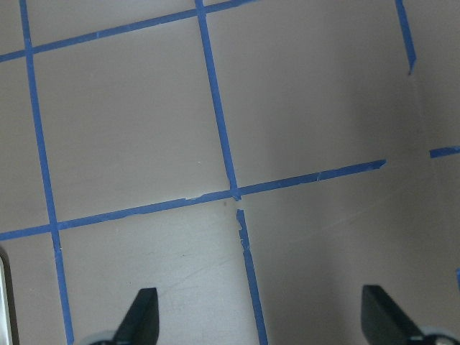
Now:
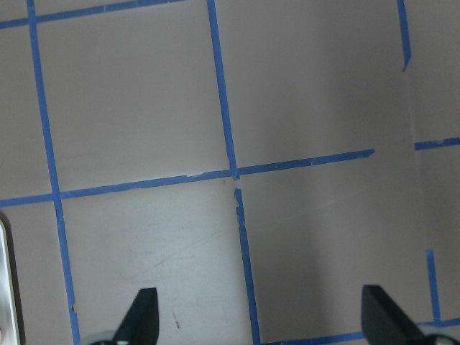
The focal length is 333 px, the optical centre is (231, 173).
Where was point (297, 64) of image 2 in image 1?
[295, 75]
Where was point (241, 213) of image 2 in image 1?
[245, 237]
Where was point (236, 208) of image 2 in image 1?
[239, 231]
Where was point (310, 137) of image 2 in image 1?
[314, 151]
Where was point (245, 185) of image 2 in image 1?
[247, 206]
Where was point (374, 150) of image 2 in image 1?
[385, 160]
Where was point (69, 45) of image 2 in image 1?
[64, 74]
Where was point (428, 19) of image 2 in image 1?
[431, 18]
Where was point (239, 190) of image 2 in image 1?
[242, 212]
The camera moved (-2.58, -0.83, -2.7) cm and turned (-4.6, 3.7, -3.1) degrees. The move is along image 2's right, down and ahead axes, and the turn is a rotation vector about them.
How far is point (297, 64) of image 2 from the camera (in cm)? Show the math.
In image 1: (295, 75)
Lens distortion: small
With the camera's turn undone = (295, 75) rotated by (4.6, -3.7, 3.1) degrees = (280, 50)
Shift in x = 280 - 297 = -17 px
Pixels from centre = 280 - 231 = 49 px
Depth = (focal length · move right - pixels from centre · move ahead) / shift = (333 · (-2.58) - 49 · (-2.7)) / (-17) = (-859.14 - (-132.3)) / (-17) = -726.84 / (-17) = 42.8 cm
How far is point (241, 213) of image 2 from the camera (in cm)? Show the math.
In image 1: (245, 237)
Lens distortion: small
With the camera's turn undone = (245, 237) rotated by (4.6, -3.7, 3.1) degrees = (221, 210)
Shift in x = 221 - 241 = -20 px
Pixels from centre = 221 - 231 = -10 px
Depth = (focal length · move right - pixels from centre · move ahead) / shift = (333 · (-2.58) - (-10) · (-2.7)) / (-20) = (-859.14 - 27) / (-20) = -886.14 / (-20) = 44.3 cm
